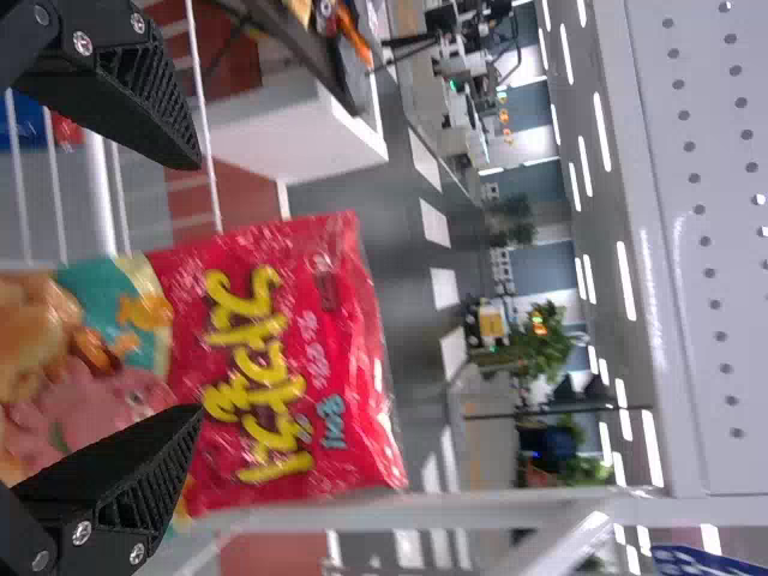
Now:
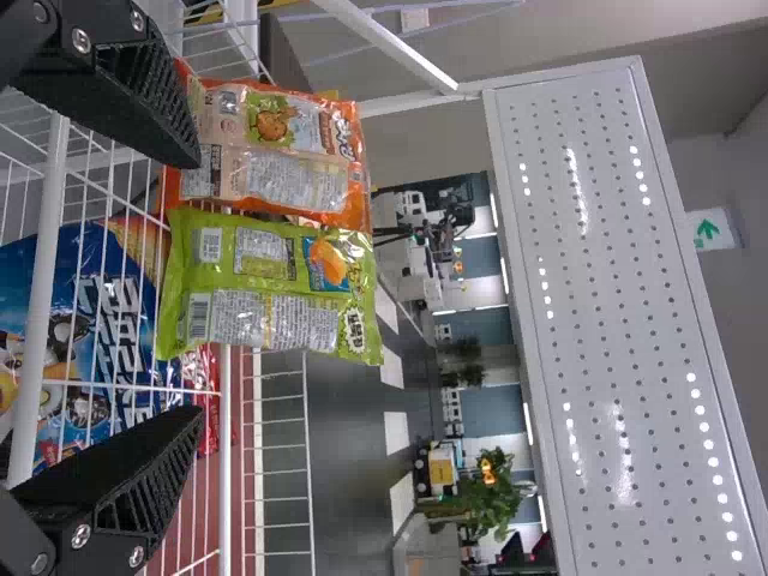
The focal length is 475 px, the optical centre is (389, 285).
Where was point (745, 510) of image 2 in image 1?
out of view
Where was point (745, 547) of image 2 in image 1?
out of view
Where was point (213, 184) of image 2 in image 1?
out of view
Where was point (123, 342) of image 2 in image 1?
out of view
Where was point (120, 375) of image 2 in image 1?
out of view
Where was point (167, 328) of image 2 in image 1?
out of view
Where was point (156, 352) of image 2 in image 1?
out of view
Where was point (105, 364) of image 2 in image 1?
out of view
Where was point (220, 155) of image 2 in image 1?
out of view
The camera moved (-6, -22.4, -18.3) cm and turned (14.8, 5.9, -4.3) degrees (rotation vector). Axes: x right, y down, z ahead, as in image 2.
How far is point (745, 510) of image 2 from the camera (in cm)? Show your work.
Match in image 1: out of view, so can't triangulate
Depth by eye ≈ 42.4 cm
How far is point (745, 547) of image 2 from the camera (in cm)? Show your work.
Match in image 1: out of view, so can't triangulate
Depth by eye ≈ 41.7 cm
